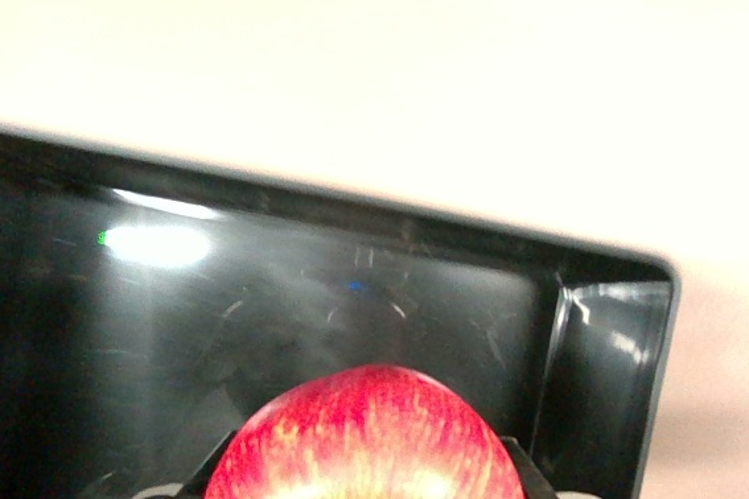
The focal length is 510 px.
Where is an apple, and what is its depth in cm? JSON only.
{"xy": [365, 479], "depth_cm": 9.9}
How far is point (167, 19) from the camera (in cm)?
28.0
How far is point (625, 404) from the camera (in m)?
0.226
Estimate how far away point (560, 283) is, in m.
0.297
